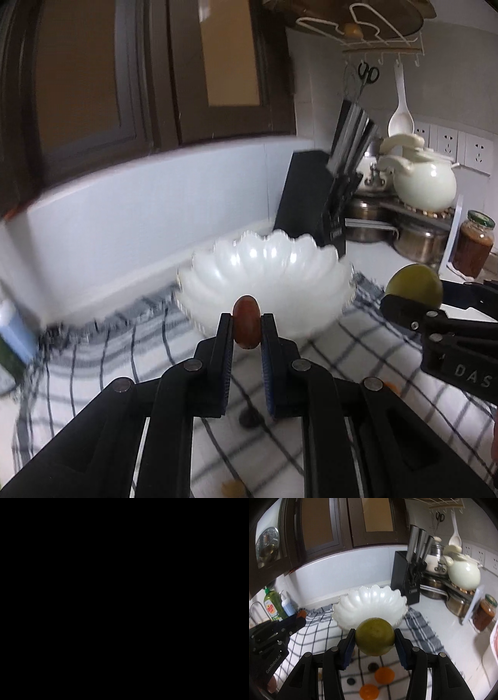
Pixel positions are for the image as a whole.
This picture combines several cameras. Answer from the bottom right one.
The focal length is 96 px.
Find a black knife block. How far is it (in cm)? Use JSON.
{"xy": [406, 585], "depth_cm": 36.7}
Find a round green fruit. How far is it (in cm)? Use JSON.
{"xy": [375, 636], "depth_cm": 9.1}
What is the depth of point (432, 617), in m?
0.341
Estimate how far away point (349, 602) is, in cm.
42.8
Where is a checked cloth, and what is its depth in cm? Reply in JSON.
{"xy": [420, 626], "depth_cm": 31.0}
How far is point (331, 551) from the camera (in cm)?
46.3
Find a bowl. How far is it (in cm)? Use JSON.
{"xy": [370, 605], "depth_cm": 43.5}
